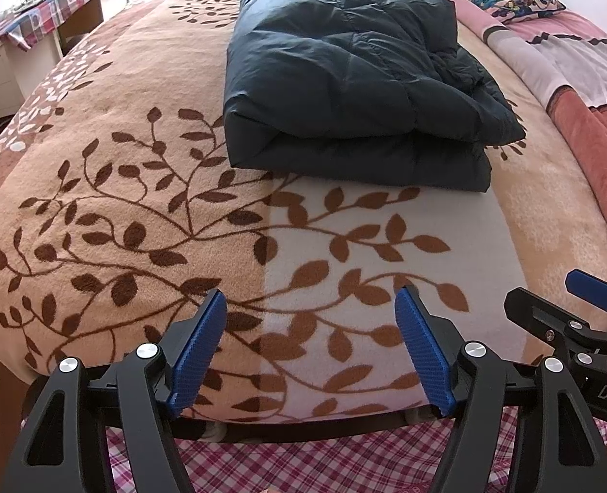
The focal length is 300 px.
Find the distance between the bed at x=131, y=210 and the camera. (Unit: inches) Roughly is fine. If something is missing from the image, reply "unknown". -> 9 in
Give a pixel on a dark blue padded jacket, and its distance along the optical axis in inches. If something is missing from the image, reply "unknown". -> x=354, y=75, 7 in
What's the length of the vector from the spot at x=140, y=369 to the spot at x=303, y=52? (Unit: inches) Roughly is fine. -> 8 in
